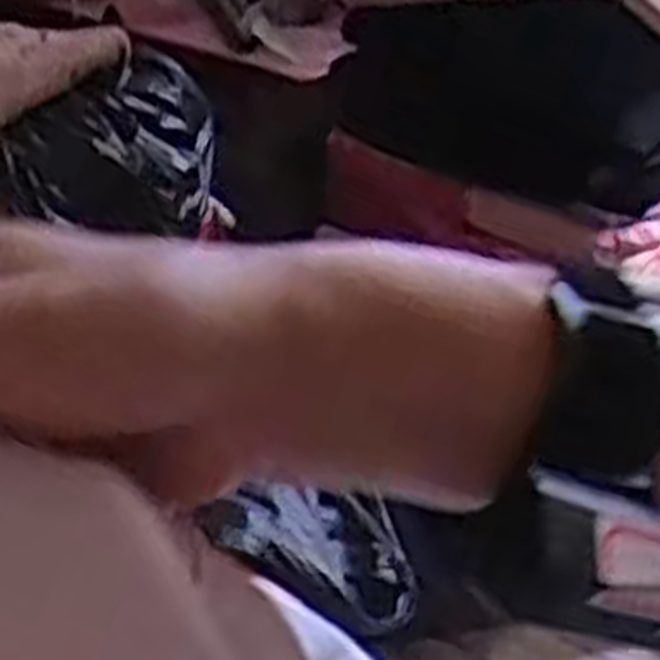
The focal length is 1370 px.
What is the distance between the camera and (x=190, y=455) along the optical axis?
32.2cm

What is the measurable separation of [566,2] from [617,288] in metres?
0.800

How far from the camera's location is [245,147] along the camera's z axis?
1.349 m

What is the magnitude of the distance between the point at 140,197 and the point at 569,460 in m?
1.004

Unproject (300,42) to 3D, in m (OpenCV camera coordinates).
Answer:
(-0.029, -0.296, 1.447)

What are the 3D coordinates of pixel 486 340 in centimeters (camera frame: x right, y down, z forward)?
(3.9, 0.3, 34.0)

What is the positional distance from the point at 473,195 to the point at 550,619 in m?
0.937

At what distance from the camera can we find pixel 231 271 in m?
0.315

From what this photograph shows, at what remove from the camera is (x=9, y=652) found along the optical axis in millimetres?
287

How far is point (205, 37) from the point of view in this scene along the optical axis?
5.187 ft

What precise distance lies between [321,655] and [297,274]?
109 mm

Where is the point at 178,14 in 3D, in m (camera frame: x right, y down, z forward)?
(-0.168, -0.352, 1.581)

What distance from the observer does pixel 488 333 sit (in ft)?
1.119

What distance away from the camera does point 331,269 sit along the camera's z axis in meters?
0.324

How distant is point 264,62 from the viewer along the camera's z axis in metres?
1.536

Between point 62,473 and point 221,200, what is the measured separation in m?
1.154

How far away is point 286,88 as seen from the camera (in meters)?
1.515
